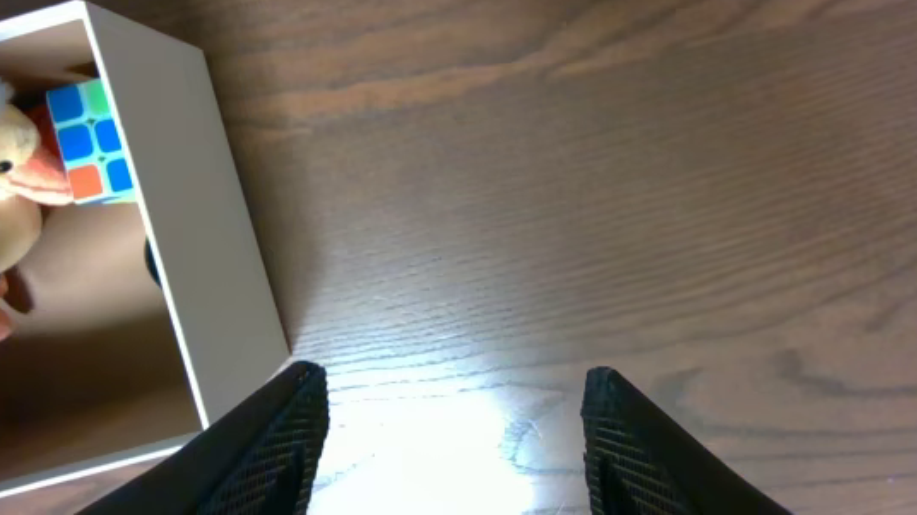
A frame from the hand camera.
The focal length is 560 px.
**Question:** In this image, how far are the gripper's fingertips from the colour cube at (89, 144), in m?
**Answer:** about 0.247 metres

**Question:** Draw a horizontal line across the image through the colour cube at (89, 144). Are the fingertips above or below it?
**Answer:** below

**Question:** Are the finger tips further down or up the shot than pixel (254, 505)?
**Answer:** up

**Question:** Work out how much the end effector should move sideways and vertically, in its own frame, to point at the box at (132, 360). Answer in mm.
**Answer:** left by 190 millimetres and down by 148 millimetres

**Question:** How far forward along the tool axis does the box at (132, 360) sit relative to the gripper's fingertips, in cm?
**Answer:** about 18.5 centimetres

